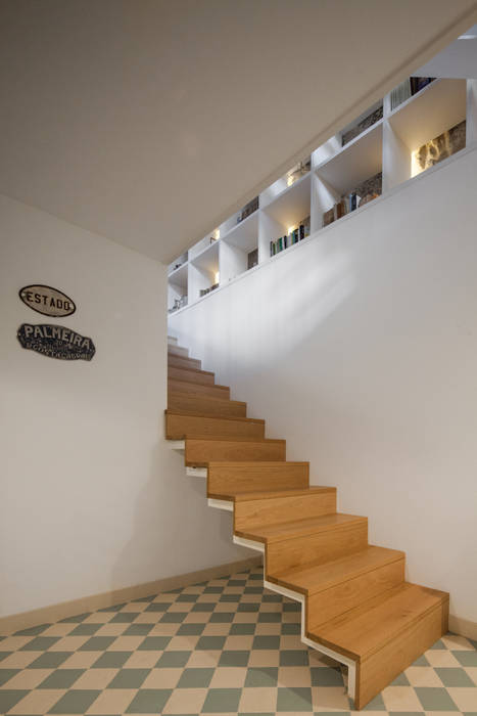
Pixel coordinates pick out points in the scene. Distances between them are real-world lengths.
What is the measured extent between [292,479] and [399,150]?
2503 mm

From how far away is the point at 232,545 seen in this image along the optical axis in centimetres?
316

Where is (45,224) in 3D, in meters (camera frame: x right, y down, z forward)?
(-1.18, -0.81, 2.44)

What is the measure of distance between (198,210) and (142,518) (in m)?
2.03

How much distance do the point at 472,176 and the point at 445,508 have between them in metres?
1.90

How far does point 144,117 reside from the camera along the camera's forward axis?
1763 mm

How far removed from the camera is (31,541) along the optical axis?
219cm

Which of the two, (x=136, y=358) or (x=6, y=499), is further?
(x=136, y=358)

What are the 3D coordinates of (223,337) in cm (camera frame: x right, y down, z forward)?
(-16, -22, 426)

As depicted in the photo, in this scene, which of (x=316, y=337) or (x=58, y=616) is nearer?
(x=58, y=616)

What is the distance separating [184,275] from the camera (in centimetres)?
556

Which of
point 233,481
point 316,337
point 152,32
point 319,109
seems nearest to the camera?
point 152,32

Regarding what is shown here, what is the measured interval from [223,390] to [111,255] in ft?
5.66

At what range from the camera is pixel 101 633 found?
212 cm

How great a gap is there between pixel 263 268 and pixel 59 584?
2950 mm

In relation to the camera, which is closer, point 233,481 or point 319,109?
point 319,109

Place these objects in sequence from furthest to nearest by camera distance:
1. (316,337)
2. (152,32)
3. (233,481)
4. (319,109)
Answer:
(316,337) → (233,481) → (319,109) → (152,32)

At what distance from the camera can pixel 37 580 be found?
2.19 m

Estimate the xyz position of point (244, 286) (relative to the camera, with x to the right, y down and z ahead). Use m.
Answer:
(0.06, -0.72, 4.06)

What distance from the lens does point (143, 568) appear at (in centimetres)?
264

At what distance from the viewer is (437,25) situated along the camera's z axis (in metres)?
1.39

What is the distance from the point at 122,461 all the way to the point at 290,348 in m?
1.65

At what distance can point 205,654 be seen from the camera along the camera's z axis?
75.5 inches
